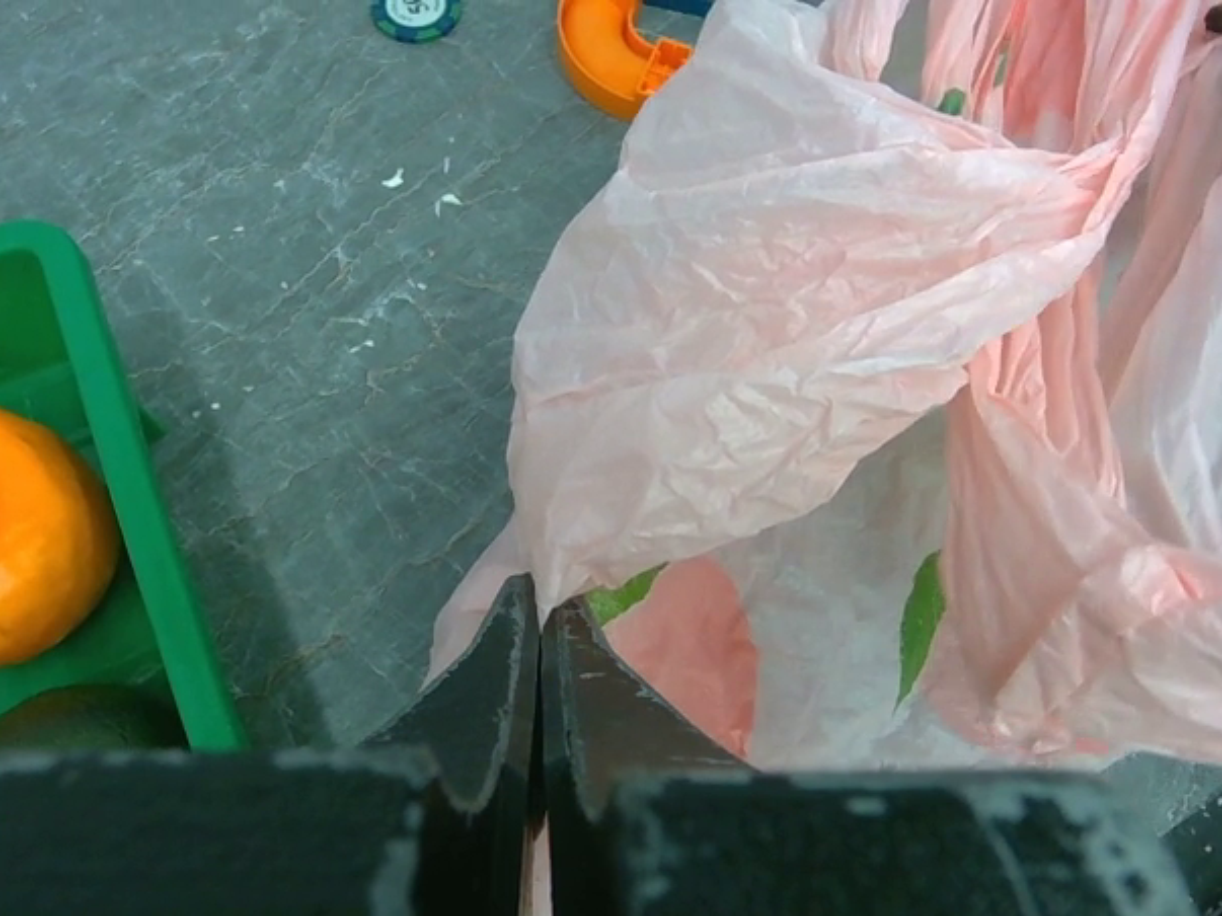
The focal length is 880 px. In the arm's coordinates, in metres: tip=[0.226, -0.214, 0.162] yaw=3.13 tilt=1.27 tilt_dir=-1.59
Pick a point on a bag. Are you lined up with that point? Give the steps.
Bag: at (835, 394)
Going straight down, the gripper lands at: (543, 597)
Gap right in the image ~ 0.039 m
Gap up in the image ~ 0.016 m
Image right, in the arm's axes = (cos(yaw), sin(yaw)) = (cos(3.13), sin(3.13)) = (-1.000, 0.012)
Image up, in the arm's axes = (-sin(yaw), cos(yaw)) = (-0.012, -1.000)
Move = gap right * image right + gap up * image up = 0.039 * (-1.000, 0.012) + 0.016 * (-0.012, -1.000) = (-0.039, -0.016) m
Target = tip + move = (0.226, -0.214) + (-0.039, -0.016) = (0.187, -0.230) m
Length of the move = sqrt((-0.039)**2 + (-0.016)**2) = 0.042 m
Lined up (within 0.02 m)? 0.042 >= 0.02, so no
